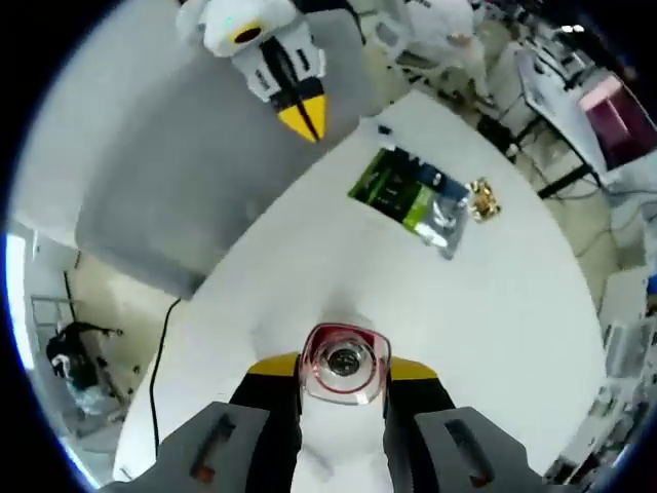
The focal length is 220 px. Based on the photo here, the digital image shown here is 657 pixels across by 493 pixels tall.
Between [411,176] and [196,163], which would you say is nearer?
[196,163]

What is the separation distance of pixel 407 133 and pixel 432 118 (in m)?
0.076

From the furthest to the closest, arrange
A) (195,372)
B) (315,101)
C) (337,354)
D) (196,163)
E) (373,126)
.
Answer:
(373,126)
(195,372)
(196,163)
(315,101)
(337,354)

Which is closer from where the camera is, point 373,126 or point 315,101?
point 315,101

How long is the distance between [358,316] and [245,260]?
0.156 meters

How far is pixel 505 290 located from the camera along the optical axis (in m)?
0.259

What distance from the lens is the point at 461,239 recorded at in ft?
0.879

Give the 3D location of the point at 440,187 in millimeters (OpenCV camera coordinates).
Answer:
(140, -98, 276)

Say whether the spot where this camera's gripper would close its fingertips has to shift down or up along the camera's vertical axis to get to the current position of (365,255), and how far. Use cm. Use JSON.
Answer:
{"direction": "up", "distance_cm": 5.7}

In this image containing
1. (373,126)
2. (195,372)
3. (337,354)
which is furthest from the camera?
(373,126)

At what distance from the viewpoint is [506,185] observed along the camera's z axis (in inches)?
11.39

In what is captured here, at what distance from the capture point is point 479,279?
0.260m

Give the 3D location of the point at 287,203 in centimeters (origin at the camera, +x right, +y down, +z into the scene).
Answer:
(-7.0, -6.8, 26.9)

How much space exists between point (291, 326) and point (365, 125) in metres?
0.307

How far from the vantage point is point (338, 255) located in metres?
0.259

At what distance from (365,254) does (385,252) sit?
0.96 inches

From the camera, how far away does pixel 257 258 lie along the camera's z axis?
0.256 metres

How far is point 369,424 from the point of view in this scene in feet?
0.737

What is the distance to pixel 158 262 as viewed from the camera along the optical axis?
20.4cm

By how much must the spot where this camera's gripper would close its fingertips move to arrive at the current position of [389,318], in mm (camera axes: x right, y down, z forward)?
(46, 19, 121)

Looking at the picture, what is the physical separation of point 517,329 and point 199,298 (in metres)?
0.478

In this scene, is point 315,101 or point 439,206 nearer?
point 315,101

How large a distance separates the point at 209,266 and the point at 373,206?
0.774 ft

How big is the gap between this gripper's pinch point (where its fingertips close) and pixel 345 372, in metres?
0.043

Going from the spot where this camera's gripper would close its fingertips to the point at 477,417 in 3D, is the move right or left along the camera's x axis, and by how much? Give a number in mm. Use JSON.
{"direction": "right", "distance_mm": 33}

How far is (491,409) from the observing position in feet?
0.746

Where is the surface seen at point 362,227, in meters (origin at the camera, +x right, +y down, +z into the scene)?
(0.026, -0.036, 0.266)
